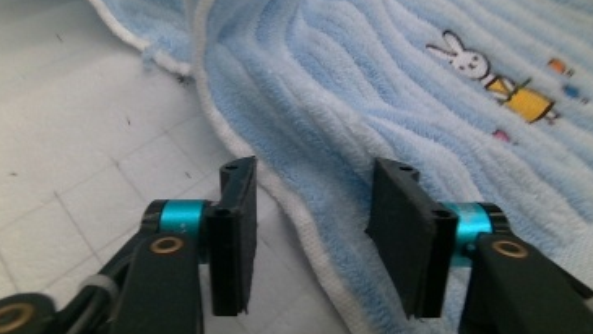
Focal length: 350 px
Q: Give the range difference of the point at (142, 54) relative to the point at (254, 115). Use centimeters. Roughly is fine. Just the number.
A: 3
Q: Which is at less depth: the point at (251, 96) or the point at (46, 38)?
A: point at (251, 96)
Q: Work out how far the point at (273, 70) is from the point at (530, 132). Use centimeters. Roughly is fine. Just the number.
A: 11
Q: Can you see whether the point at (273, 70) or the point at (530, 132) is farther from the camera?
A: point at (530, 132)
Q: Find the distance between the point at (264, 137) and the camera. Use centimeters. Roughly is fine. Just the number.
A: 11
